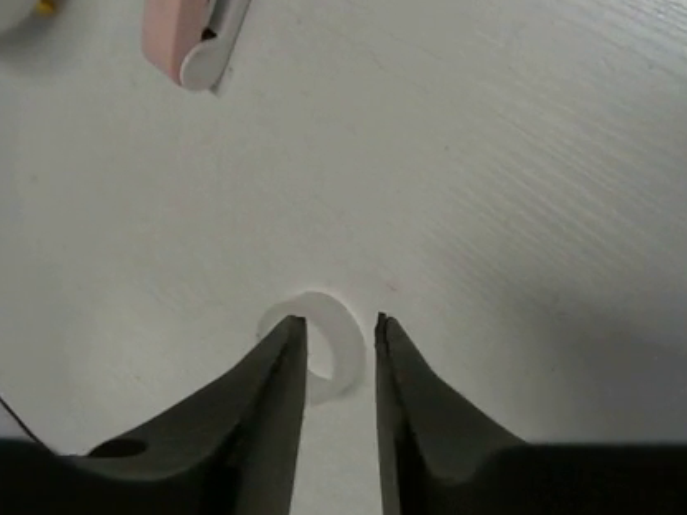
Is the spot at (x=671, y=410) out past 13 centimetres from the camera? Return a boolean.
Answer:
True
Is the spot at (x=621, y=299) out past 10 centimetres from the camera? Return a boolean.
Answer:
True
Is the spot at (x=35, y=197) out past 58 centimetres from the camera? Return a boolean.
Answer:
False
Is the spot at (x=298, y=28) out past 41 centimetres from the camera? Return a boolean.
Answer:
False
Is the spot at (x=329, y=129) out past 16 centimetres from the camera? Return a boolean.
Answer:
True
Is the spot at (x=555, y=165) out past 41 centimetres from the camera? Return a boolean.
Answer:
False
